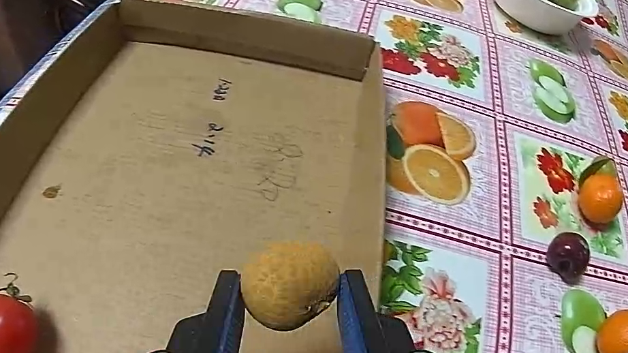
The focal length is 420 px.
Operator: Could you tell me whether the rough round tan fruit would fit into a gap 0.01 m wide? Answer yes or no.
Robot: No
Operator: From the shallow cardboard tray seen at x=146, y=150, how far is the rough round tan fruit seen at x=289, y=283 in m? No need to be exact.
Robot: 0.16
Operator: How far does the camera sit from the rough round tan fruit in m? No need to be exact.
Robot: 0.11
